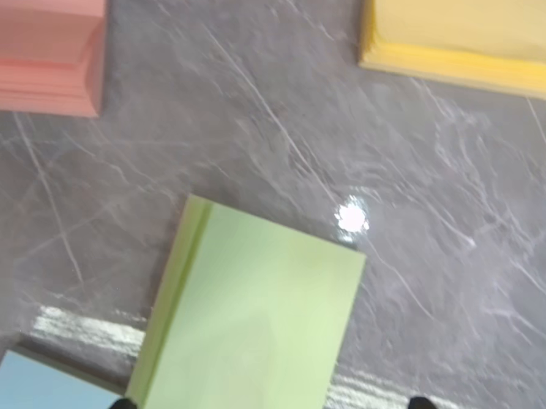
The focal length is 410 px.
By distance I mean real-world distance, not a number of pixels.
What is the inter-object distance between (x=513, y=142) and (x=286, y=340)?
0.441 ft

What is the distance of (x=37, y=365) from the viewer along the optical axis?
6.25 inches

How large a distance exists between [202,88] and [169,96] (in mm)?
14

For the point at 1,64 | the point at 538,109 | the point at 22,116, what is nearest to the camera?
the point at 1,64

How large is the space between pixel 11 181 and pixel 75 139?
29 millimetres

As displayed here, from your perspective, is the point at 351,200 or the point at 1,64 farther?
the point at 351,200

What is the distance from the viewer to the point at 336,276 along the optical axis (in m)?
0.169

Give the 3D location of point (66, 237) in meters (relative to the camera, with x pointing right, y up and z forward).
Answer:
(-0.083, -0.012, 0.165)

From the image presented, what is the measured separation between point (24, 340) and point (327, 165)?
13.9 cm

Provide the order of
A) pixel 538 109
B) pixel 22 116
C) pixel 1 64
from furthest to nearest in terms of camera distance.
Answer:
1. pixel 538 109
2. pixel 22 116
3. pixel 1 64

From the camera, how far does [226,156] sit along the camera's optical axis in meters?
0.173

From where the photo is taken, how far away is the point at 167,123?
0.170 metres

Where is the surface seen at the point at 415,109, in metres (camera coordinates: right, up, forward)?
(0.064, 0.041, 0.184)

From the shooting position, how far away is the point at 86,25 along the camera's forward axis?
0.155m

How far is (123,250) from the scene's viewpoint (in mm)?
168

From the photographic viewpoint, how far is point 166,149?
6.70 inches

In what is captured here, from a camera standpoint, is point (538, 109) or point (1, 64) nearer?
point (1, 64)

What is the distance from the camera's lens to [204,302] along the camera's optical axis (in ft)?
0.499

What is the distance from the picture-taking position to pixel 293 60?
17.7cm

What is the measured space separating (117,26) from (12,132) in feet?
0.189

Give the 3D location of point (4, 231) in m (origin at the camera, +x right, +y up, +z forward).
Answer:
(-0.106, -0.010, 0.163)

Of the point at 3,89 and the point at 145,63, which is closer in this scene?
the point at 3,89

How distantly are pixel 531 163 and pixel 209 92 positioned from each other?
15.1 centimetres
